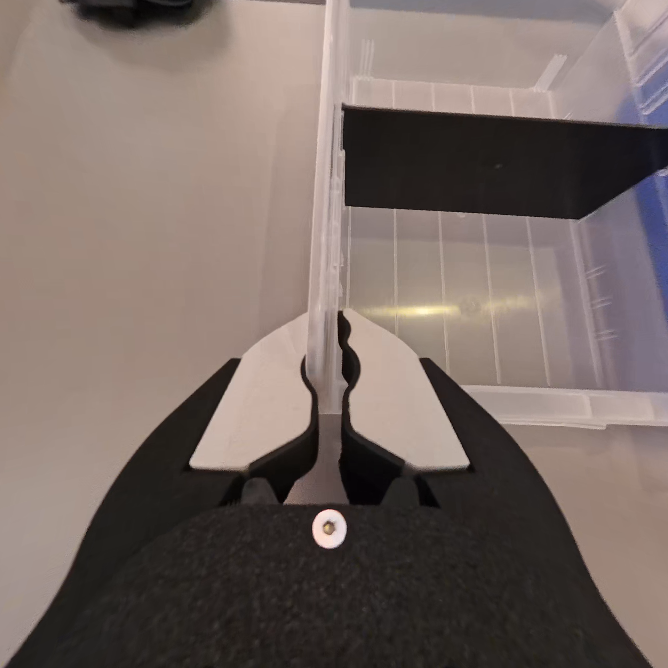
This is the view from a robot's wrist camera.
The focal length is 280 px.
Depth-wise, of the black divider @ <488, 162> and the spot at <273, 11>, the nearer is the black divider @ <488, 162>.
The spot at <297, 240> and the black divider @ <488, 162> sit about 131 millimetres from each other.
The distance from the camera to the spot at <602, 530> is 172 millimetres.
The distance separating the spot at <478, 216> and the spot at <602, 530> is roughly 222 millimetres.
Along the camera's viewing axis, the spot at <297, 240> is 208 millimetres out.
